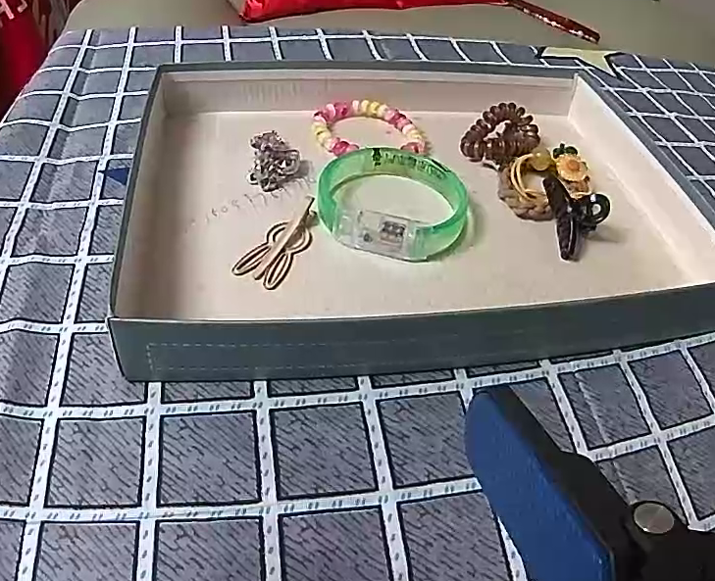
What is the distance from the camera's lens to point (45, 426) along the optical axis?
0.196 metres

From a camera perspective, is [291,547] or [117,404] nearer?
[291,547]

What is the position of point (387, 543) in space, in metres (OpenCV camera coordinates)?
(0.013, 0.082, 0.185)

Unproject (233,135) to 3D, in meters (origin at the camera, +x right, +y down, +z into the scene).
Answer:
(-0.071, -0.090, 0.339)

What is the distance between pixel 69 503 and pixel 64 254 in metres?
0.130

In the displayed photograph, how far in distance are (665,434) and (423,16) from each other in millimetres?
710

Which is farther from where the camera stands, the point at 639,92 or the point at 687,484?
the point at 639,92

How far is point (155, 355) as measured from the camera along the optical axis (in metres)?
0.205

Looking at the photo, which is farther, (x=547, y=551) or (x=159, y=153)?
(x=159, y=153)

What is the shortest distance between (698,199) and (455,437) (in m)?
0.195

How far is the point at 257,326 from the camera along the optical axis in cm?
20.0

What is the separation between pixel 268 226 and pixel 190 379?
0.094 m

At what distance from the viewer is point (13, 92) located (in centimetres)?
72.6

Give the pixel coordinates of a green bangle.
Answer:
(392,204)

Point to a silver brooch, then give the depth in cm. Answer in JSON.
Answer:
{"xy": [275, 160], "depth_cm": 31.4}

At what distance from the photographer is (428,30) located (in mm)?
752

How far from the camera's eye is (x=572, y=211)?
0.946 ft

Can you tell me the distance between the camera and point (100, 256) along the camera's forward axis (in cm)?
26.3

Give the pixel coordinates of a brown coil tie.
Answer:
[500,130]

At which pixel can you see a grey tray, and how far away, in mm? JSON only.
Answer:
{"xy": [405, 344], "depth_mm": 220}

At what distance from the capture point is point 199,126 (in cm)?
34.4

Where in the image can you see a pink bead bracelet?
(371, 123)

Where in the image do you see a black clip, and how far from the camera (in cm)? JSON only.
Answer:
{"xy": [552, 187], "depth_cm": 29.8}
